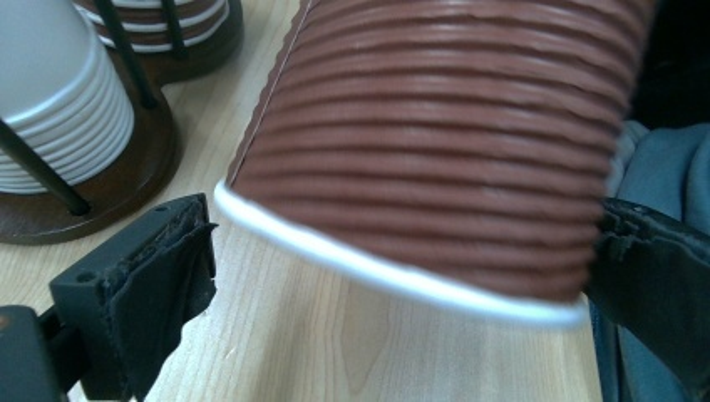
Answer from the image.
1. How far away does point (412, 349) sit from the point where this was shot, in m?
I'd estimate 0.174 m.
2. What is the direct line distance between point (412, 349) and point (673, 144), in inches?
8.9 in or so.
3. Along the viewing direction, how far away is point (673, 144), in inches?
The camera is 9.5 in from point (673, 144).
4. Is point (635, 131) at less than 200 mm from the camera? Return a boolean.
false
